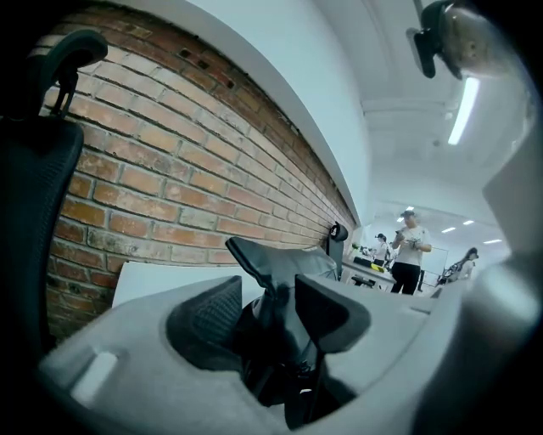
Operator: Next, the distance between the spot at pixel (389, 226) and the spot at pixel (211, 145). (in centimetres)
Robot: Approx. 473.2 centimetres
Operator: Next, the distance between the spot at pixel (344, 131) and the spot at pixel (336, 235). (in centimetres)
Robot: Approx. 82.3 centimetres
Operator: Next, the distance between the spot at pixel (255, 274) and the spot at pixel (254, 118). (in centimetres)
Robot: Approx. 52.0 centimetres
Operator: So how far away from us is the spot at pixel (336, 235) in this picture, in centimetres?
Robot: Approx. 103.2 centimetres
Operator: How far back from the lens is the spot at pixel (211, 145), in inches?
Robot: Approx. 13.2 inches
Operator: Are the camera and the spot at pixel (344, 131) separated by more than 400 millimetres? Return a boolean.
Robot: True
